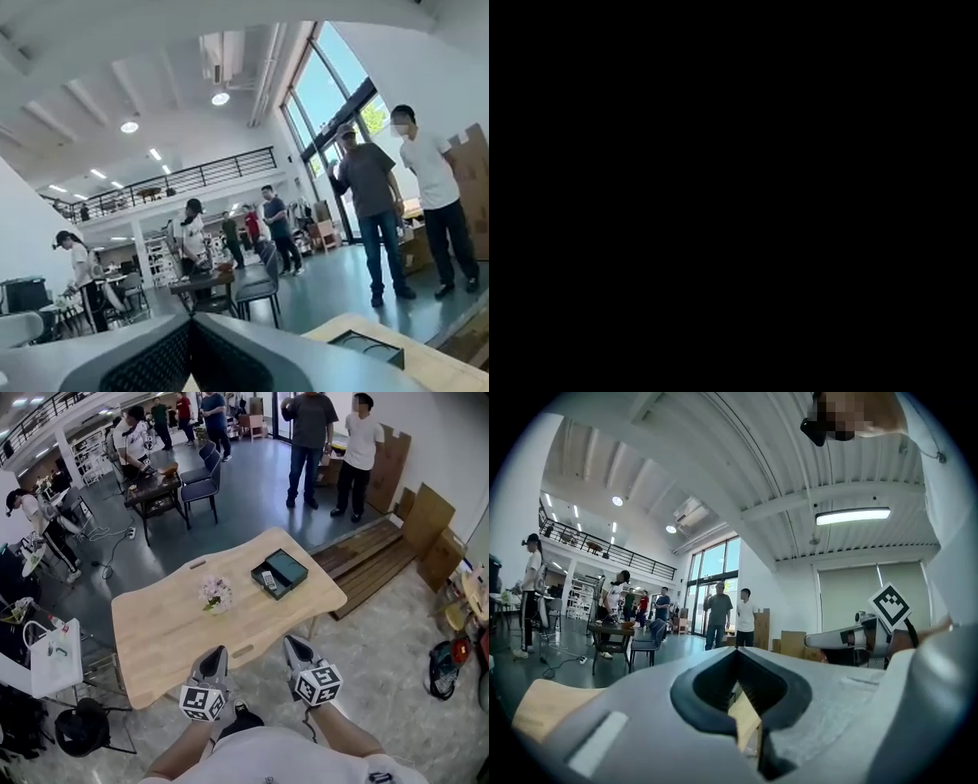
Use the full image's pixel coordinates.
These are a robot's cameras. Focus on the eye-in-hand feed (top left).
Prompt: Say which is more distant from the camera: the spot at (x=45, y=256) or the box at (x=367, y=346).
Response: That would be the spot at (x=45, y=256).

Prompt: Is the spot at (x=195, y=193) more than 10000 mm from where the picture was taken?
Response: no

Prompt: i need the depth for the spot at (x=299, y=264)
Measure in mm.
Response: 3802 mm.

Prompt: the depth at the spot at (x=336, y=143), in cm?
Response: I'd estimate 444.9 cm.

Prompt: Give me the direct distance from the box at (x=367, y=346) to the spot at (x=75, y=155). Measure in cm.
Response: Just about 823.7 cm.

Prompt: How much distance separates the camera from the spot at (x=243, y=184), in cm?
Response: The camera is 634.4 cm from the spot at (x=243, y=184).

